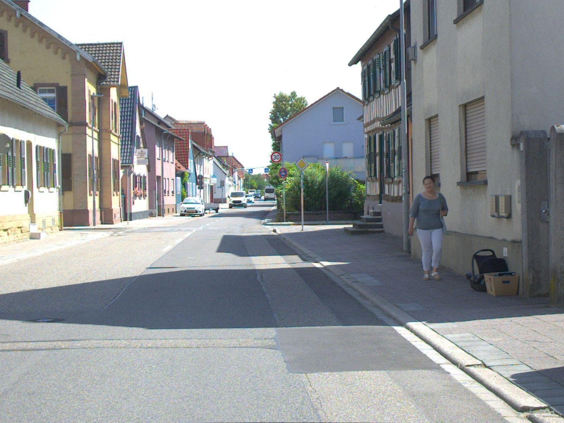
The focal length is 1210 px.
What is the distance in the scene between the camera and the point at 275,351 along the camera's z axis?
37.6 ft

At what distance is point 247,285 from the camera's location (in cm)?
1949

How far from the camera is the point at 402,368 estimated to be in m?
10.1

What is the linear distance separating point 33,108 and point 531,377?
33.3m

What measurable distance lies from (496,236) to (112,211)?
162ft

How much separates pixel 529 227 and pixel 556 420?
816cm

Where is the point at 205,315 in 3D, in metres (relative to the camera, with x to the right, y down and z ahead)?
(-0.93, 1.27, 14.79)

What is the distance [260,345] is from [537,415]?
4.27 meters

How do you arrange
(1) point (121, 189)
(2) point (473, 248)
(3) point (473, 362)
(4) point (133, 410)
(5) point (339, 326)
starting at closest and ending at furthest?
(4) point (133, 410)
(3) point (473, 362)
(5) point (339, 326)
(2) point (473, 248)
(1) point (121, 189)

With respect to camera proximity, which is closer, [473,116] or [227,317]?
[227,317]

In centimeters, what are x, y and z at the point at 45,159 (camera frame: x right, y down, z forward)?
(-847, -186, 4319)

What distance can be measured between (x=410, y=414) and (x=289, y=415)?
824mm

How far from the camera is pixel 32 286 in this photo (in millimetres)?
19936

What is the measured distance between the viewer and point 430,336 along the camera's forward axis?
12341mm

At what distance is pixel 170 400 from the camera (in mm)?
8845

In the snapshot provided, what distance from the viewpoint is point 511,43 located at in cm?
1659

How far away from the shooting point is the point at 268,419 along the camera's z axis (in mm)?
8083

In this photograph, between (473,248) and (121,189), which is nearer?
(473,248)

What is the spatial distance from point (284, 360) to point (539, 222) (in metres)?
5.51

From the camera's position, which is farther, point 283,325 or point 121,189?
point 121,189

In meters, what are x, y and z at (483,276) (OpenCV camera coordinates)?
(3.11, 1.00, 18.63)

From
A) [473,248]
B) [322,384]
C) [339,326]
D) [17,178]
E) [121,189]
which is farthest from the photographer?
[121,189]

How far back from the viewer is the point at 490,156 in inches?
735
